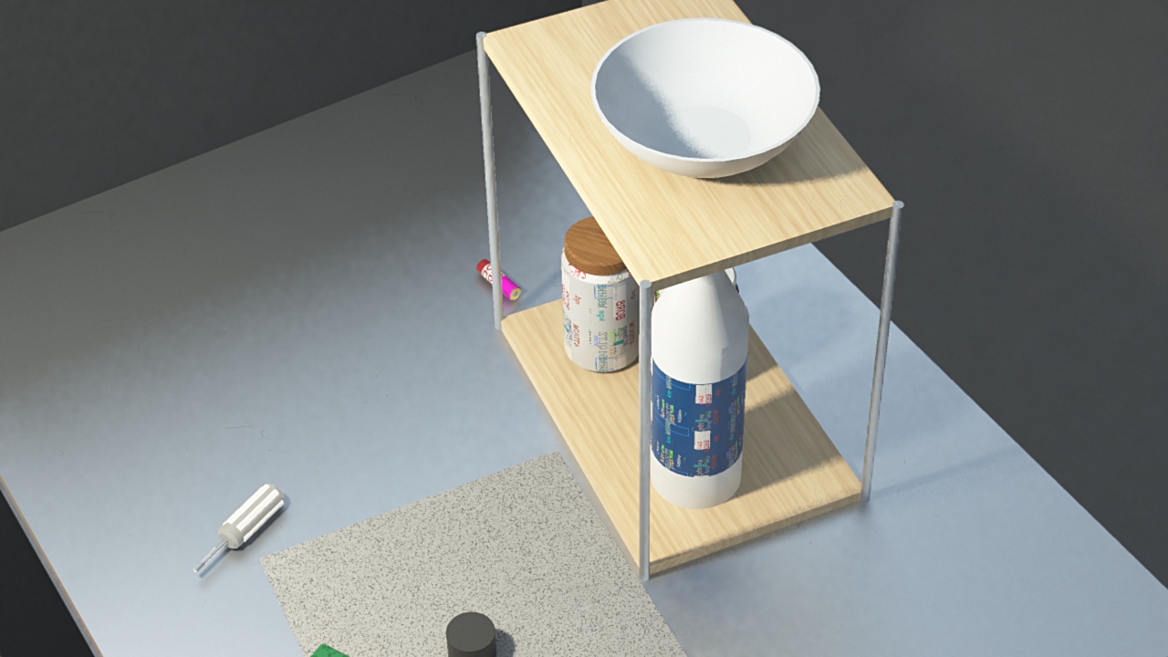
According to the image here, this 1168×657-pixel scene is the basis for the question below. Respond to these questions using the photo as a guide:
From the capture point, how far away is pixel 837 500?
1.81 metres

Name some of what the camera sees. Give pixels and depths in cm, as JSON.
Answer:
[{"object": "screwdriver", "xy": [246, 519], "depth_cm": 179.1}, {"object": "jar", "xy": [598, 300], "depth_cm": 184.9}]

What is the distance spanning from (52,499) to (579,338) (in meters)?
0.47

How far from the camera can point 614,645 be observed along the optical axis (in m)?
1.72

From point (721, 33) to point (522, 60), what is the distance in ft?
0.53

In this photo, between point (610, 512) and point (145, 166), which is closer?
point (610, 512)

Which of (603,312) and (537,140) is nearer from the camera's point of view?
(603,312)

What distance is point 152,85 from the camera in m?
2.07

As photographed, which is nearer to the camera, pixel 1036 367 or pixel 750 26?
pixel 750 26

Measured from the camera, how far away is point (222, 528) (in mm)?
1786

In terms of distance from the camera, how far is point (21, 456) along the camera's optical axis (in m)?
1.87

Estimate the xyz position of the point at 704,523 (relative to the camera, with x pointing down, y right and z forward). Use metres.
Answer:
(0.160, 0.099, 1.794)

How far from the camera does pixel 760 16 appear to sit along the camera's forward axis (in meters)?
3.85

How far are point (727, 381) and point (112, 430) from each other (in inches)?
21.88

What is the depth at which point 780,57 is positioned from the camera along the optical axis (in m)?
1.65

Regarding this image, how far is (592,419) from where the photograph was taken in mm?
1878

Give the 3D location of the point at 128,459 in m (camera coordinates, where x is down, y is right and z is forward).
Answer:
(0.112, -0.390, 1.869)

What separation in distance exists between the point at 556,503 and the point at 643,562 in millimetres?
112
